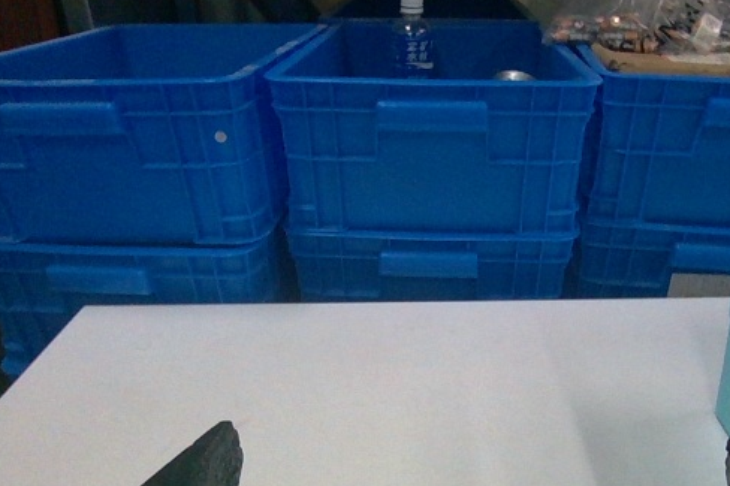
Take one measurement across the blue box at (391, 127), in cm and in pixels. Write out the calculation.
Real size ≈ 28.8 cm
Edges: (283, 127), (584, 127)
Size in pixels = 584 - 283 = 301 px
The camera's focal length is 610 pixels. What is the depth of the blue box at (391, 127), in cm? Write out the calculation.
Depth = focal length * real size / size in pixels = 610 * 28.8 / 301 = 58.4 cm
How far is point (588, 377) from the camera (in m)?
0.512
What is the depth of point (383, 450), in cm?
43.8
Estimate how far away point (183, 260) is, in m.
0.593
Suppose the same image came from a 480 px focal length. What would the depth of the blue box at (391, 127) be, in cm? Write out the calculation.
Depth = focal length * real size / size in pixels = 480 * 28.8 / 301 = 45.9 cm
